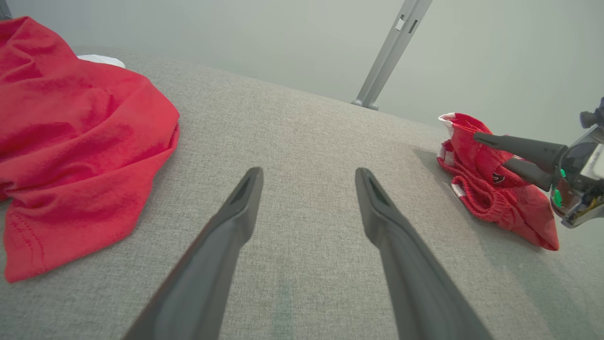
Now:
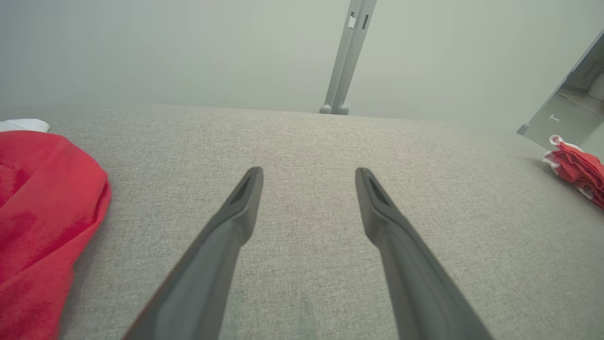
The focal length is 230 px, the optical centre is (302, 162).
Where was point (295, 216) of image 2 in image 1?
[325, 182]
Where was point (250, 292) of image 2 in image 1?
[284, 228]
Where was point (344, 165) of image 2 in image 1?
[372, 151]
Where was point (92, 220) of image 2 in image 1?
[168, 146]
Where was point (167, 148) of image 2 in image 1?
[224, 105]
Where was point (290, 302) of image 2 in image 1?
[315, 243]
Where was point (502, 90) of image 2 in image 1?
[535, 120]
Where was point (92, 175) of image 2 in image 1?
[169, 112]
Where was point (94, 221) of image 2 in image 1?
[169, 147]
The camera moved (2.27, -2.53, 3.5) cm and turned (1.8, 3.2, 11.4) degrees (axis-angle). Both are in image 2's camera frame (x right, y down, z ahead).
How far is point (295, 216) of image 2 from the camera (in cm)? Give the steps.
Match in image 1: (325, 182)
Lens distortion: small
With the camera's turn undone = (325, 182) rotated by (-1.8, -3.2, -11.4) degrees = (316, 185)
Disparity in y = 185 − 216 = -31 px
Pixels from centre = 185 − 162 = 23 px
Depth = (focal length × move down − pixels from centre × move ahead) ÷ disparity = (230 × (-2.53) − 23 × 3.5) ÷ (-31) = (-581.9 − 80.5) ÷ (-31) = -662.4 ÷ (-31) = 21.4 cm
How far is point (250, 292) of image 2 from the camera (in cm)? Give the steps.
Match in image 1: (284, 228)
Lens distortion: small
With the camera's turn undone = (284, 228) rotated by (-1.8, -3.2, -11.4) degrees = (285, 240)
Disparity in y = 240 − 292 = -52 px
Pixels from centre = 240 − 162 = 78 px
Depth = (focal length × move down − pixels from centre × move ahead) ÷ disparity = (230 × (-2.53) − 78 × 3.5) ÷ (-52) = (-581.9 − 273) ÷ (-52) = -854.9 ÷ (-52) = 16.4 cm
